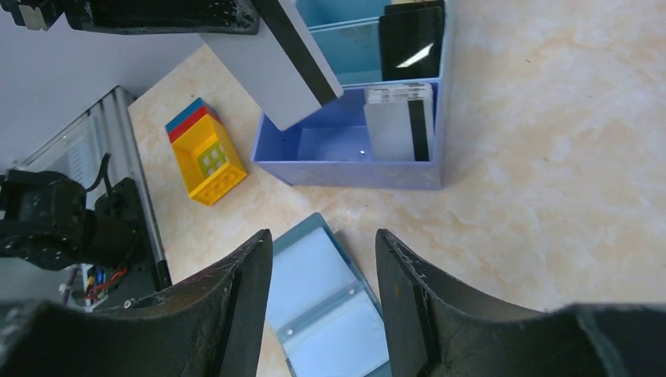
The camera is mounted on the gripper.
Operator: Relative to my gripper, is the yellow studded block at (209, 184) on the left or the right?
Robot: left
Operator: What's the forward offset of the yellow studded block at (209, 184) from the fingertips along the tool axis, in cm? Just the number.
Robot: 17.6
